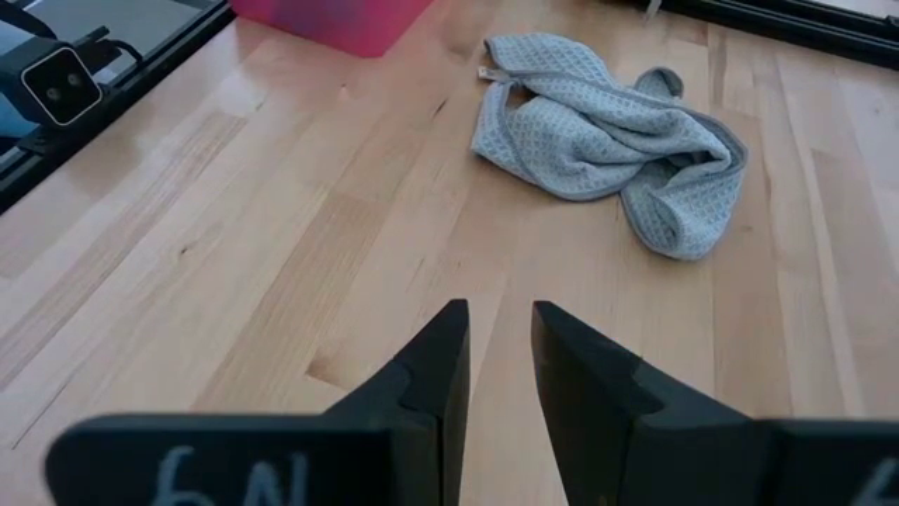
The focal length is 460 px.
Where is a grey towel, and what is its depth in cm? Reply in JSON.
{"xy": [600, 138], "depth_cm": 35.6}
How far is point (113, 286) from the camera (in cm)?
27.4
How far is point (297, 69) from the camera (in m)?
0.41
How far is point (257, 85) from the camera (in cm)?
39.2
